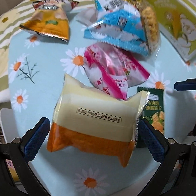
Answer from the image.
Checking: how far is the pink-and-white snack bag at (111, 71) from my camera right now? 11.8 cm
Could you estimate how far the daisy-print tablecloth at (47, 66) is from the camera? 16.3 cm
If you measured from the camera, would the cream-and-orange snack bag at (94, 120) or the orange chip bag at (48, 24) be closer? The cream-and-orange snack bag
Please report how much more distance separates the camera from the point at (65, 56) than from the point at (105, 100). 6.7 cm
